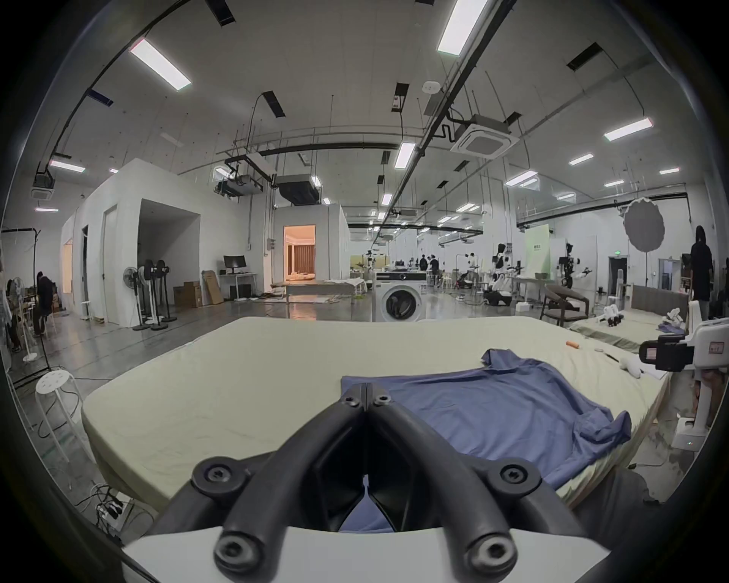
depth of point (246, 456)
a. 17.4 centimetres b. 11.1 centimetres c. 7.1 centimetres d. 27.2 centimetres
d
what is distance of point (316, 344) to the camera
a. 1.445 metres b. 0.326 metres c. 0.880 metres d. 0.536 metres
c
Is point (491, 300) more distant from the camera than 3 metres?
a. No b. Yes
b
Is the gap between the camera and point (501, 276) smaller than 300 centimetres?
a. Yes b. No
b
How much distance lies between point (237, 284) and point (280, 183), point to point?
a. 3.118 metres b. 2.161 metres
a
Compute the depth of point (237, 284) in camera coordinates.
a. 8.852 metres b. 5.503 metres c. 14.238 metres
b
